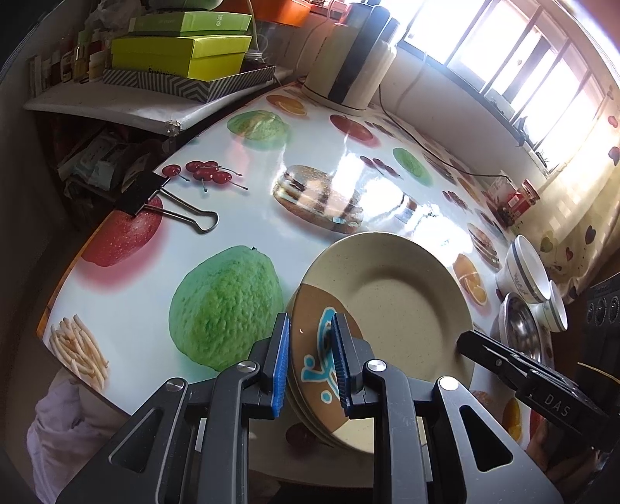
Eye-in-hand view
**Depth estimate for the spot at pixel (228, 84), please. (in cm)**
28.6 cm

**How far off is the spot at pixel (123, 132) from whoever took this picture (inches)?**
17.3 in

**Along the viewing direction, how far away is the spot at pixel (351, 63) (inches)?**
12.2 in

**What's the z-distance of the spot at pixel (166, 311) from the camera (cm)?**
12.8 cm

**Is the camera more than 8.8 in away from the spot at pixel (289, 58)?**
yes

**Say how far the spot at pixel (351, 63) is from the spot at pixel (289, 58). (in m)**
0.305 m

